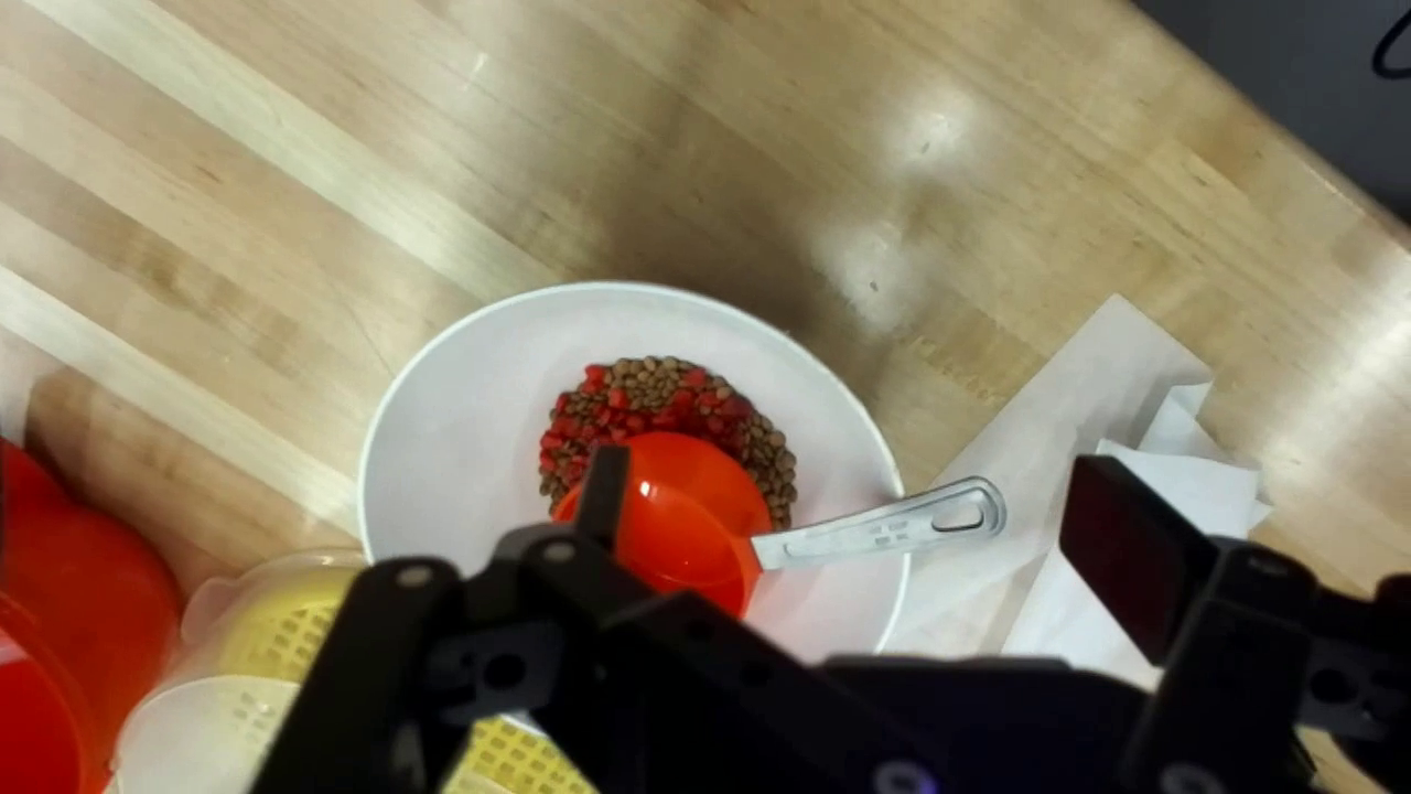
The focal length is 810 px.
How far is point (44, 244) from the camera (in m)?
0.32
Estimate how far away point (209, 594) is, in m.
0.37
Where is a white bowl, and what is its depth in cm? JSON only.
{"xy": [448, 475], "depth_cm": 28.2}
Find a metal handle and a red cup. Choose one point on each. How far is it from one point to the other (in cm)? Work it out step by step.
Metal handle: at (898, 527), depth ≈ 23.7 cm
Red cup: at (692, 503), depth ≈ 26.0 cm
Difference across the image ≈ 6.1 cm
Depth difference = 26.0 − 23.7 = 2.3 cm
Distance = √(difference across the image² + depth difference²) = √(6.1² + 2.3²) = 6.5 cm
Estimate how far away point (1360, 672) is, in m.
0.11
